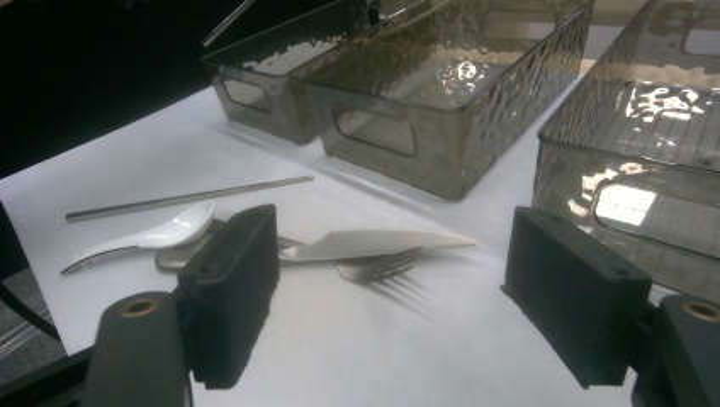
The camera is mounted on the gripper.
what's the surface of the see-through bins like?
they have a rippled, wavy texture.
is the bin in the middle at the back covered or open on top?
open on top
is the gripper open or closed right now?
it's open
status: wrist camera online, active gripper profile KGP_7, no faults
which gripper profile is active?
the active gripper profile is KGP_7.
What distance is the knife at (x=374, y=245) from the camera at? (in cm) Roughly is fine. Say it as you would aloud.
twenty-six centimetres
